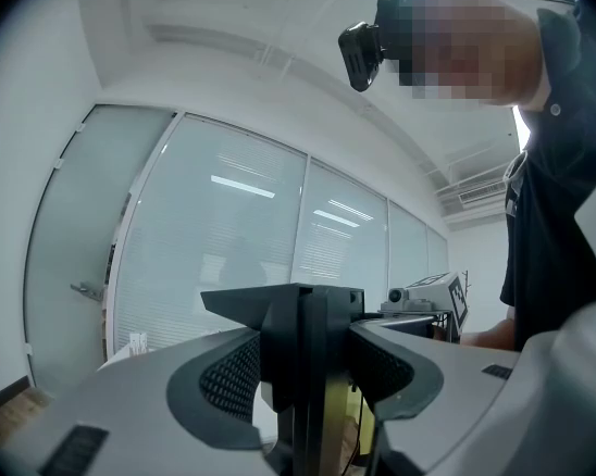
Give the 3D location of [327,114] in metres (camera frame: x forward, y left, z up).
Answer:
(1.571, -0.317, 1.375)

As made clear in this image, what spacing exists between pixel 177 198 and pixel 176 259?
1.228ft

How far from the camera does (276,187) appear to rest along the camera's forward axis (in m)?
1.18

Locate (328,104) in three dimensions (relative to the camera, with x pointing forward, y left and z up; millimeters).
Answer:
(1624, -347, 1578)

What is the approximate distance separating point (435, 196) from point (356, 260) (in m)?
2.57

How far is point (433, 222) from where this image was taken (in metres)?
2.21

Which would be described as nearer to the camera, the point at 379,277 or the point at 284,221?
the point at 284,221

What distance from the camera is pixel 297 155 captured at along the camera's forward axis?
130.3 cm

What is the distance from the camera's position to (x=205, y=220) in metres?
0.94

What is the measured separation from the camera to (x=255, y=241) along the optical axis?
1.04m

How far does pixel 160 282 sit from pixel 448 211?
4.29 meters

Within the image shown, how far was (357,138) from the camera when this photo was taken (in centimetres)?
169.3

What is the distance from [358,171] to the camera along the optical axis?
5.153 ft

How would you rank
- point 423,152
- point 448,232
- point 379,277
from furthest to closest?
point 448,232, point 423,152, point 379,277

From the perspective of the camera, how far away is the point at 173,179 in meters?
0.89

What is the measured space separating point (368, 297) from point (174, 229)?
1.55 metres

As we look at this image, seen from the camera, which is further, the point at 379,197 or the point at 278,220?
the point at 379,197

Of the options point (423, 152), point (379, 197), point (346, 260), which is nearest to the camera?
point (346, 260)

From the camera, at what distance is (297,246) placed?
1.15m

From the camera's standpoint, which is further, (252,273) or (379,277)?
(379,277)

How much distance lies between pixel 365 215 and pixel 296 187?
73.9 centimetres

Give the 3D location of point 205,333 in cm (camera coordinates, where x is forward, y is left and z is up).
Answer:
(81.9, 55.7, -55.7)

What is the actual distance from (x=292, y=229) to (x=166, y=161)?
98.6cm
